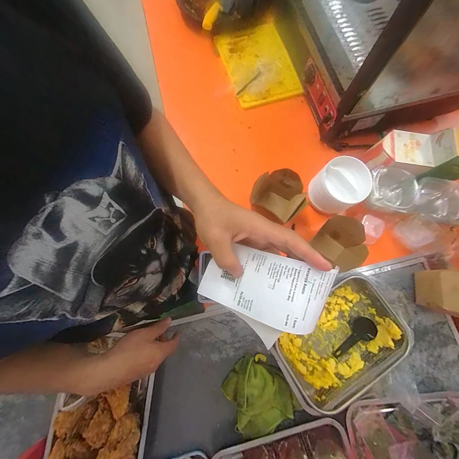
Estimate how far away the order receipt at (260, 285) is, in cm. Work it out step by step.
Edges: (203, 273), (324, 304)
Physical size ≈ 15.3 cm
Size in pixels = √((324 - 203)² + (304 - 273)²) = 125 px
Focal length ≈ 200 px
Depth = focal length · physical size / size in pixels = 200 · 15.3 / 125 = 24.5 cm
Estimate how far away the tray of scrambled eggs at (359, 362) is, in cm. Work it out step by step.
Edges: (291, 388), (389, 304)
Physical size ≈ 32.0 cm
Size in pixels = √((389 - 291)² + (388 - 304)²) = 129 px
Depth = focal length · physical size / size in pixels = 200 · 32.0 / 129 = 49.6 cm
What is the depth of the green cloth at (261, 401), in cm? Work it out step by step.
Edges: (236, 362), (274, 431)
Physical size ≈ 18.8 cm
Size in pixels = √((274 - 236)² + (431 - 362)²) = 79 px
Depth = focal length · physical size / size in pixels = 200 · 18.8 / 79 = 47.6 cm
